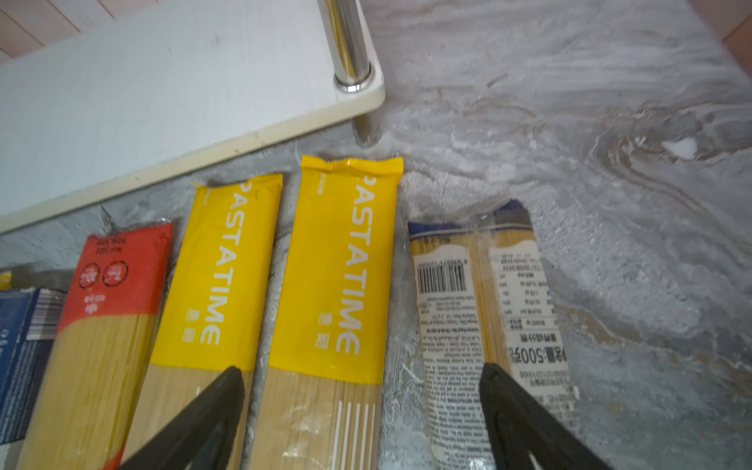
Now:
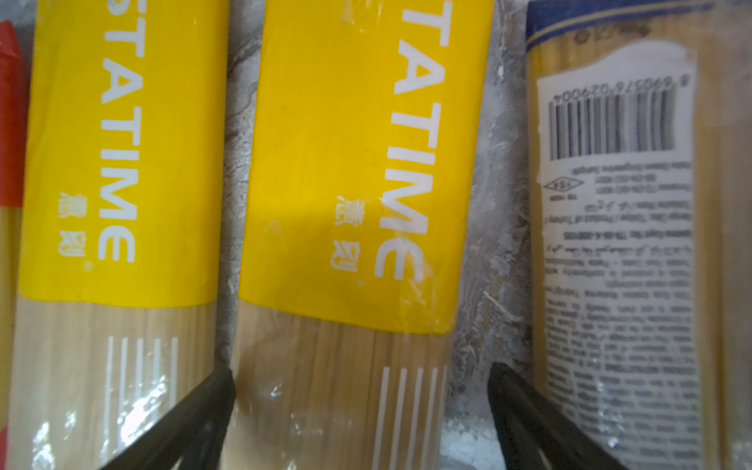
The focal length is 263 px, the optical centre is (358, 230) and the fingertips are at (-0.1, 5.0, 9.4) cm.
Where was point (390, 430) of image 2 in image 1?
[342, 442]
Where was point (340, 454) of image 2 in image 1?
[315, 455]
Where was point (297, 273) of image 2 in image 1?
[298, 350]
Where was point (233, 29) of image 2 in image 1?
[277, 224]
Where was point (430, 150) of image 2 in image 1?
[362, 290]
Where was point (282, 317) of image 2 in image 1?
[289, 374]
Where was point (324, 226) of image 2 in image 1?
[313, 326]
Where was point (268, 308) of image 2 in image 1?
[282, 369]
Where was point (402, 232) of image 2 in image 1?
[349, 329]
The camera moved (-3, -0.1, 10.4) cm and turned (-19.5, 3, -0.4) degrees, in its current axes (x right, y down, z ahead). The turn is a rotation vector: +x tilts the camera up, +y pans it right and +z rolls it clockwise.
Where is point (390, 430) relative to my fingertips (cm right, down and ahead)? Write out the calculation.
In image 1: (342, 442)
Lens distortion: small
Corrected for the turn = (342, 442) rotated by (19.5, -3, 0.4) degrees = (331, 323)
Shift in y = 323 - 430 = -107 px
Pixels from centre = 323 - 230 = 93 px
Depth = (focal length * move down - pixels from centre * move ahead) / shift = (263 * (-0.1) - 93 * 10.4) / (-107) = (-26.3 - 967.2) / (-107) = -993.5 / (-107) = 9.3 cm
Right of the camera ≈ 1.2 cm
Down from the camera ≈ 6.6 cm
From the fingertips = (right, down, depth) - fingertips = (1.2, 6.6, 9.3) - (-0.1, 5.0, 9.4) = (1.3, 1.6, -0.1) cm
Is that point where the fingertips would close? maybe
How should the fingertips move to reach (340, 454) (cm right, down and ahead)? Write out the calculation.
In image 1: (315, 455)
Lens distortion: small
Corrected for the turn = (315, 455) rotated by (19.5, -3, 0.4) degrees = (309, 332)
Shift in y = 332 - 454 = -122 px
Pixels from centre = 332 - 230 = 102 px
Depth = (focal length * move down - pixels from centre * move ahead) / shift = (263 * (-0.1) - 102 * 10.4) / (-122) = (-26.3 - 1060.8) / (-122) = -1087.1 / (-122) = 8.9 cm
Right of the camera ≈ -0.6 cm
Down from the camera ≈ 7.1 cm
From the fingertips = (right, down, depth) - fingertips = (-0.6, 7.1, 8.9) - (-0.1, 5.0, 9.4) = (-0.5, 2.1, -0.5) cm
Is that point where the fingertips would close? maybe
